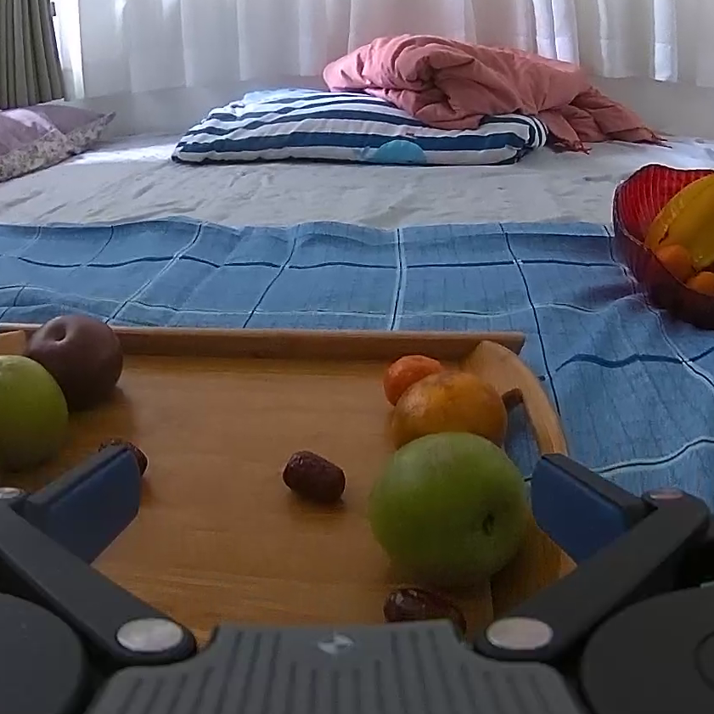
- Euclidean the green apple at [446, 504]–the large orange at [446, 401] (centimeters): 7.4
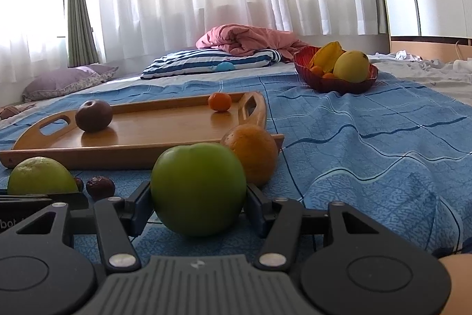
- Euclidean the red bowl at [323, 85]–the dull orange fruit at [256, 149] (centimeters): 41.1
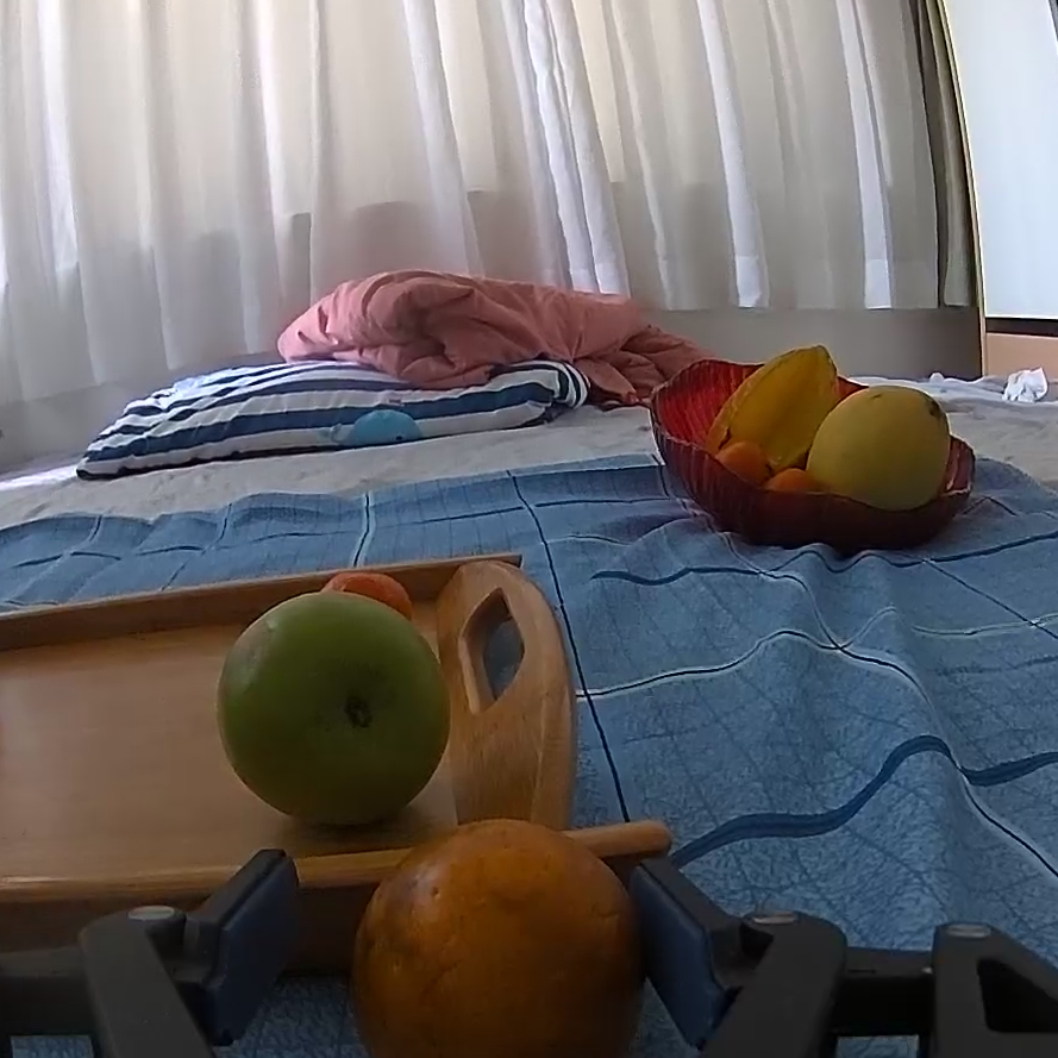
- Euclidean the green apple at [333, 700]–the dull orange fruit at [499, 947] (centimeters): 10.4
